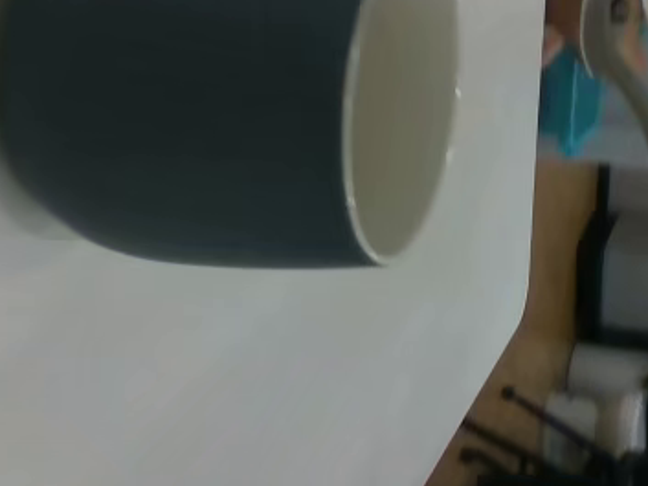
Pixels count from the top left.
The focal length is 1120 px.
> Give the 3D distance separating the surface at (423, 173) and the cup located at (213, 74).
1) 8 cm 2) 4 cm
1) 8 cm
> How far off is the cup located at (213, 74) from whoever took this picture?
1) 24 cm 2) 15 cm
1) 24 cm
> quick q: the surface at (608, 314) under 1000 cm from the cam?
1) No 2) Yes
2) Yes
> For my depth test, please say which of the surface at (423, 173) and the surface at (450, 176) is the farther object.
1) the surface at (450, 176) 2) the surface at (423, 173)
1) the surface at (450, 176)
> Find the real distance, not the image one, between the surface at (272, 265) and the surface at (177, 298).
1) 11 cm 2) 7 cm
1) 11 cm
> the depth at the surface at (305, 99)?
1) 23 cm 2) 6 cm 3) 12 cm
1) 23 cm
> Depth order question: does the surface at (177, 298) come after the surface at (272, 265) going away from the camera?
1) Yes 2) No
1) Yes
